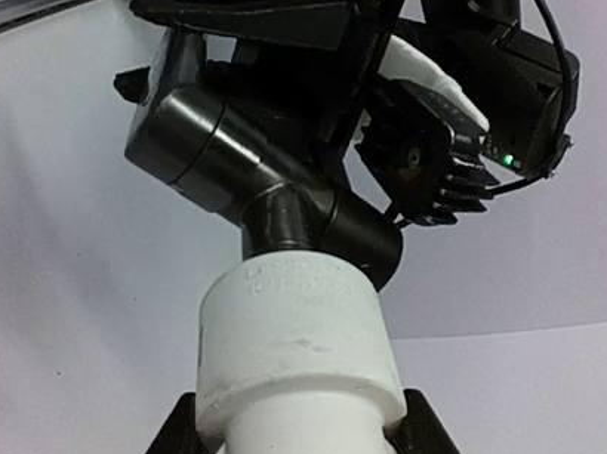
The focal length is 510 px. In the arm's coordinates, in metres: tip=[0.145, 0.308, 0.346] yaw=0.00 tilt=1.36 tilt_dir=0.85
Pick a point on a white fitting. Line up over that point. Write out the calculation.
White fitting: at (299, 394)
Where the gripper would land: left of the picture
Gap right in the picture ≈ -0.025 m, ignoring height (the point only appears right of the landing spot because of the viewpoint)
Gap up in the picture ≈ 0.006 m
Picture right, in the arm's axes = (cos(yaw), sin(yaw)) = (cos(0.00), sin(0.00)) = (1.000, 0.000)
Picture up, in the arm's axes = (-sin(yaw), cos(yaw)) = (0.000, 1.000)
Move = gap right * picture right + gap up * picture up = -0.025 * (1.000, 0.000) + 0.006 * (0.000, 1.000) = (-0.025, 0.006) m
New position = tip + move = (0.145, 0.308) + (-0.025, 0.006) = (0.120, 0.314) m
Distance to move = sqrt((-0.025)^2 + 0.006^2) = 0.026 m
Lined up before the move (within 0.02 m)? 0.026 >= 0.02, so no
